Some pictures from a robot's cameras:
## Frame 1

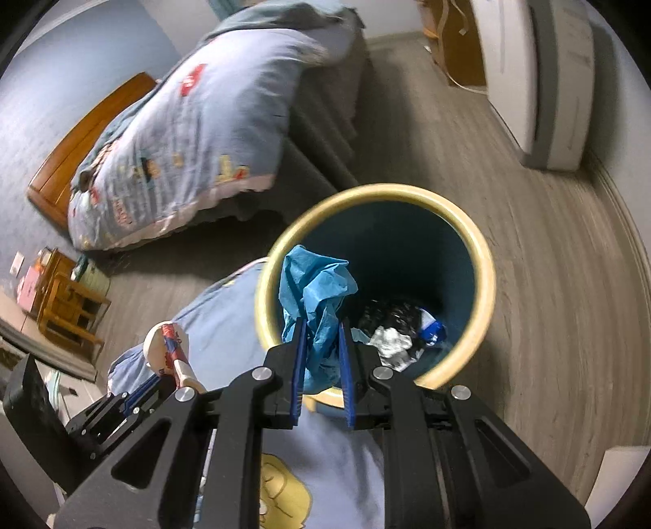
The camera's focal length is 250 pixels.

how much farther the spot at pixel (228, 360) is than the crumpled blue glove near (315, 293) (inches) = 7.1
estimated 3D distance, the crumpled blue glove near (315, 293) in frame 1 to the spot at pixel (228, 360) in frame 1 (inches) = 9.6
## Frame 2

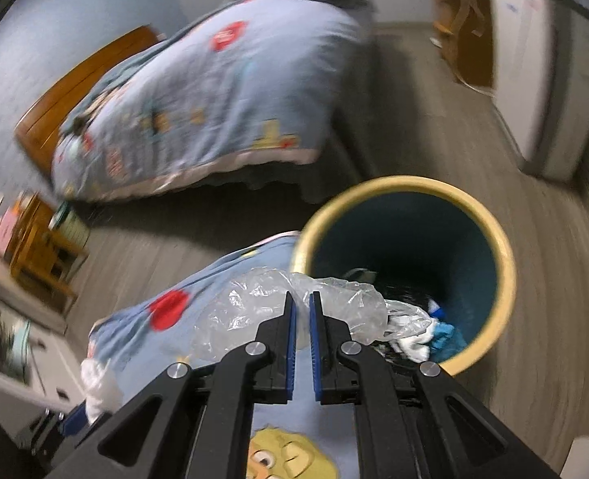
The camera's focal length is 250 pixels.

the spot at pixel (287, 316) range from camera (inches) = 3.9
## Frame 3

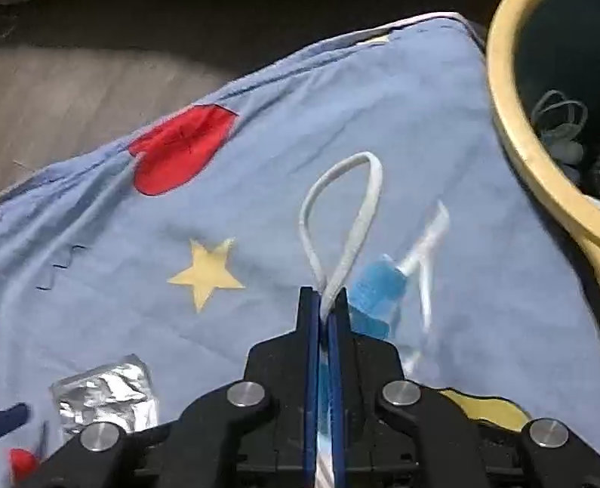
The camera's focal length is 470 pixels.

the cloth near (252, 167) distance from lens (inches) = 12.4
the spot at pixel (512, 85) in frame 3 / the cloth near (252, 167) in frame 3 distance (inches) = 7.0
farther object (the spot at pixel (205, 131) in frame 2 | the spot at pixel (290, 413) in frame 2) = spot at pixel (205, 131) in frame 2
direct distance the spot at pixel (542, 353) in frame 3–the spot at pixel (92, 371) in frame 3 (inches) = 11.6
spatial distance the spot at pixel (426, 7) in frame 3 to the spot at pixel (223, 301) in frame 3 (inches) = 21.4
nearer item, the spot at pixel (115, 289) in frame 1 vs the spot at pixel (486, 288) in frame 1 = spot at pixel (486, 288) in frame 1
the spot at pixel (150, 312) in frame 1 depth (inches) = 33.4
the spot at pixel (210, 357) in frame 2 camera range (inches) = 5.1
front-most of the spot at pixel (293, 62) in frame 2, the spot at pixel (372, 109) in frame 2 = spot at pixel (293, 62) in frame 2
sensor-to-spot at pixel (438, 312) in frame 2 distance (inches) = 15.4
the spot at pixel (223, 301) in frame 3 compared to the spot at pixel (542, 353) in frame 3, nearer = spot at pixel (542, 353) in frame 3
